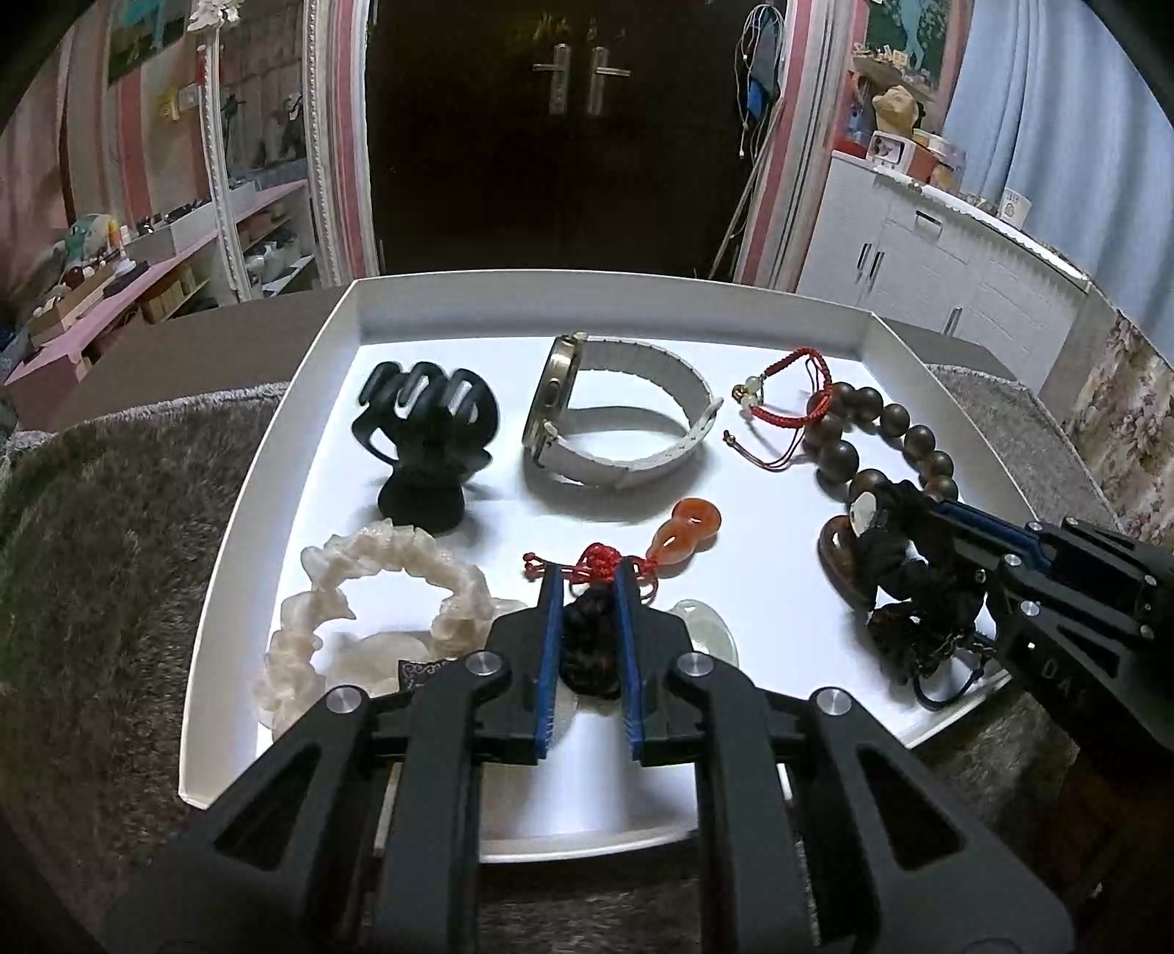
Input: What horizontal direction, left or right, takes the white tray seen at x=312, y=485 to the white-strap watch seen at x=572, y=352 in this picture?
Output: right
Input: Does the white-strap watch seen at x=572, y=352 have a width smaller than 3 cm? Reply YES or NO.
Output: NO
